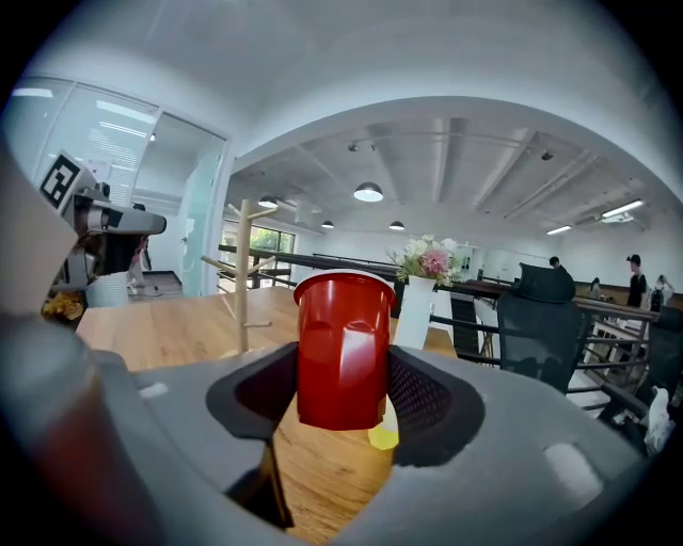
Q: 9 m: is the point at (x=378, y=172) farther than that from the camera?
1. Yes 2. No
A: 2
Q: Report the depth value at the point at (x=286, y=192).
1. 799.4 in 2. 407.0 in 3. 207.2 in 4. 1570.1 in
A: 3
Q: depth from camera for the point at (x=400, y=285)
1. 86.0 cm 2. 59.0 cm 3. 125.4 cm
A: 1
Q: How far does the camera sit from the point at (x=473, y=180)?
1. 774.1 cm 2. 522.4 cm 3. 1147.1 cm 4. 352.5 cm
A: 4
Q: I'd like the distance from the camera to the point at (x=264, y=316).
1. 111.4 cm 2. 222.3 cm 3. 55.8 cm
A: 3
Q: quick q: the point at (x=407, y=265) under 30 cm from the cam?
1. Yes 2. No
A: 2
